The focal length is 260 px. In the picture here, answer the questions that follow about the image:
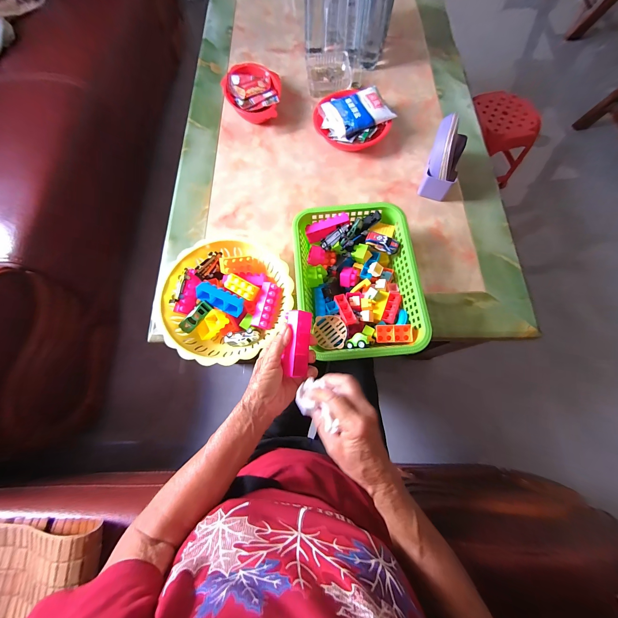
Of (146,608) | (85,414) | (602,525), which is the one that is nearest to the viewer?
(146,608)

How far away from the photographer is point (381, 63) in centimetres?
77.2

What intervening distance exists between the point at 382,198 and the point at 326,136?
222 millimetres

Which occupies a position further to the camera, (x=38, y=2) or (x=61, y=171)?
(x=38, y=2)

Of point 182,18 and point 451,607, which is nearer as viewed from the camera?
point 451,607

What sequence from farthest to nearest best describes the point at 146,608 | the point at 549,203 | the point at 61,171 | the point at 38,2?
the point at 549,203
the point at 38,2
the point at 61,171
the point at 146,608

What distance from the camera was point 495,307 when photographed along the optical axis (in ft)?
1.718

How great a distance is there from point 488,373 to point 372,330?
2.215 feet

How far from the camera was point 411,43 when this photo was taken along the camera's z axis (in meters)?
0.766

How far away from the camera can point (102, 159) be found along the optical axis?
0.856m

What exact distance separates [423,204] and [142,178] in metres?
1.045

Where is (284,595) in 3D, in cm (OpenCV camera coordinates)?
(-1.9, 22.0, 20.0)

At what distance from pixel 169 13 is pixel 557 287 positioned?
2471 mm

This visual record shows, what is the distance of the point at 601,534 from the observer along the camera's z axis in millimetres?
452

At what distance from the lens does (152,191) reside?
3.546 ft

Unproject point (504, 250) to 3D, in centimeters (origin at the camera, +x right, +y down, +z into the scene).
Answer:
(42.0, -12.6, 55.7)

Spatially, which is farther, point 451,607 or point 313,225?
point 313,225

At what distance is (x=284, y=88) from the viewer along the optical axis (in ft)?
2.405

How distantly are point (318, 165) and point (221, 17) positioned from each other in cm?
69.4

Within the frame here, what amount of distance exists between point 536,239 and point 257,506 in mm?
1937

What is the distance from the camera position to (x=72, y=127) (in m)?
0.766

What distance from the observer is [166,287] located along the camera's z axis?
486 millimetres

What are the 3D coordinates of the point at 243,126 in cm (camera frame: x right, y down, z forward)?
(-17.4, -48.9, 69.6)
